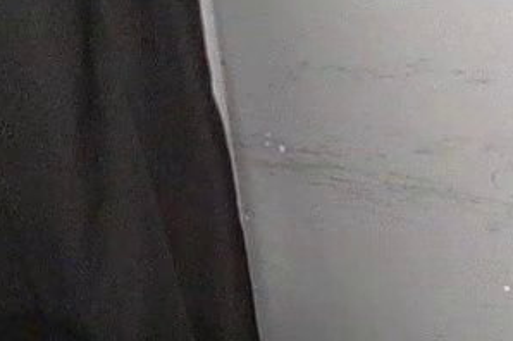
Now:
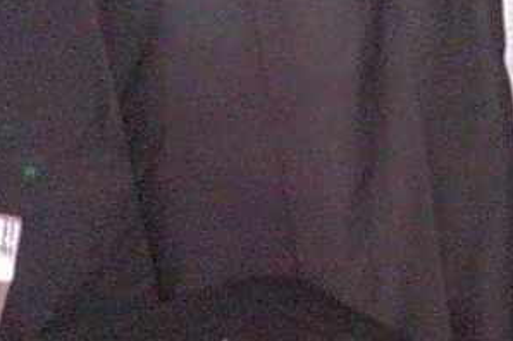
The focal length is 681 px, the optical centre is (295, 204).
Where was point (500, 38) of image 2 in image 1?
[205, 73]
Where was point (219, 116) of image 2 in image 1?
out of view
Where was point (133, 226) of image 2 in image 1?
out of view
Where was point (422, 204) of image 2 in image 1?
[153, 229]
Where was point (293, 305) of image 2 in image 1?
out of view
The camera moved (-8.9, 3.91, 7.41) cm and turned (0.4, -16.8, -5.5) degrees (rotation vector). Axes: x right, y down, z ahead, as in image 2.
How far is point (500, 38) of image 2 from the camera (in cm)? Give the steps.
In image 1: (205, 73)
Lens distortion: small
Without the rotation = (205, 73) rotated by (-0.4, 16.8, 5.5) degrees = (419, 79)
Disparity in x = 419 - 500 = -81 px
Pixels from centre = 419 - 295 = 124 px
Depth = (focal length * move right - pixels from centre * move ahead) / disparity = (681 * (-8.9) - 124 * 7.41) / (-81) = (-6060.9 - 918.84) / (-81) = -6979.74 / (-81) = 86.2 cm
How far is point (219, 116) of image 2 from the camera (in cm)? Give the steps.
In image 1: out of view, so can't triangulate
Depth: about 85.6 cm
